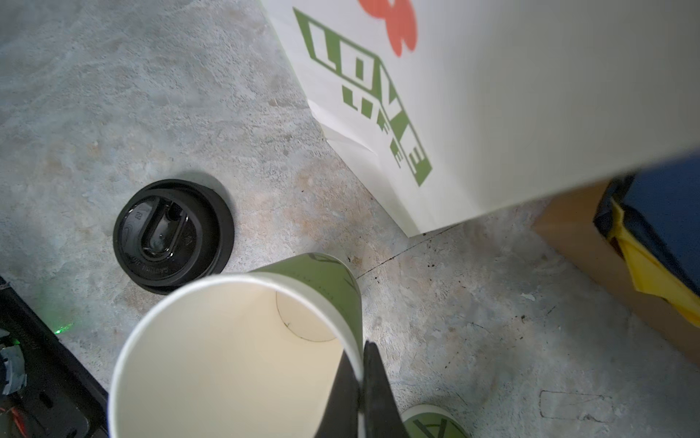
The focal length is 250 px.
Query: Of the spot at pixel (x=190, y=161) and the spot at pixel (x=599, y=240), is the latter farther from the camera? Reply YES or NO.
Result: NO
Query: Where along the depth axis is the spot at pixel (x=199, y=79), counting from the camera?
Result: 23.3 centimeters
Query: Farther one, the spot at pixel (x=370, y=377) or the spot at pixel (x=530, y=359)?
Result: the spot at pixel (x=530, y=359)
